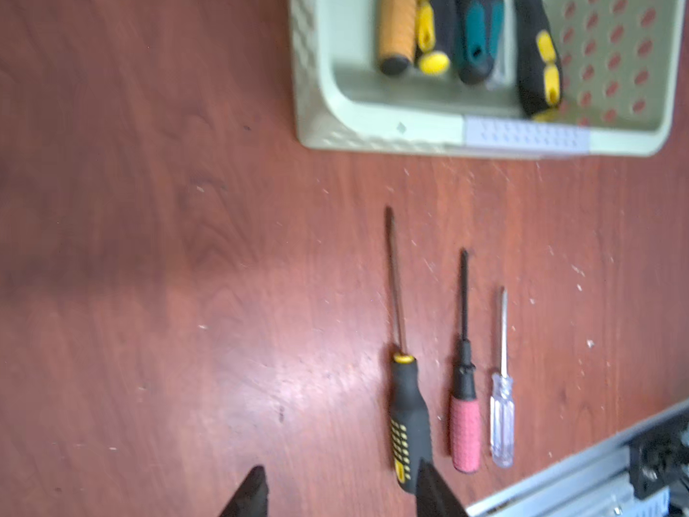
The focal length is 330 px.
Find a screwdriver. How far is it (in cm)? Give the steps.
Location: (463, 406)
Endpoints: (465, 250), (465, 472)
Span in the image = 472 − 250 = 222 px
True span ≈ 16.1 cm
Depth = focal length × true span / span in the image = 330 × 16.1 / 222 = 23.9 cm
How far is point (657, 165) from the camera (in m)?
0.317
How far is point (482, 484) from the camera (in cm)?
29.0
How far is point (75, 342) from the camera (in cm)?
17.6
